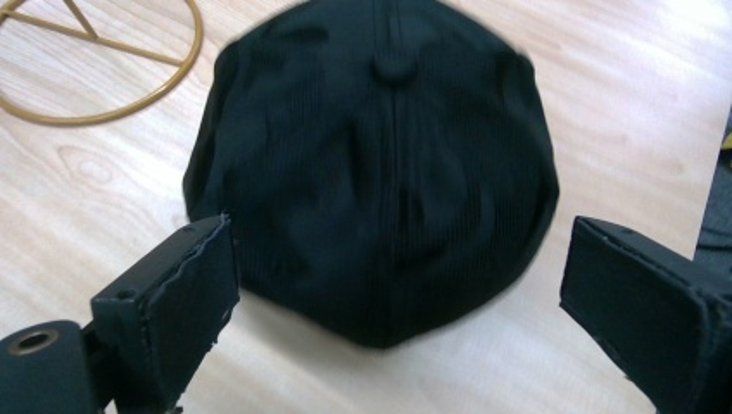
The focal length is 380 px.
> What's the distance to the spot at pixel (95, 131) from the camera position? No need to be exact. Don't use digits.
twenty-six centimetres
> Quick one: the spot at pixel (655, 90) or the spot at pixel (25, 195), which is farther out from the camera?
the spot at pixel (655, 90)
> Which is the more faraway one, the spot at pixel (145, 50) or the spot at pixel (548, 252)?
the spot at pixel (145, 50)
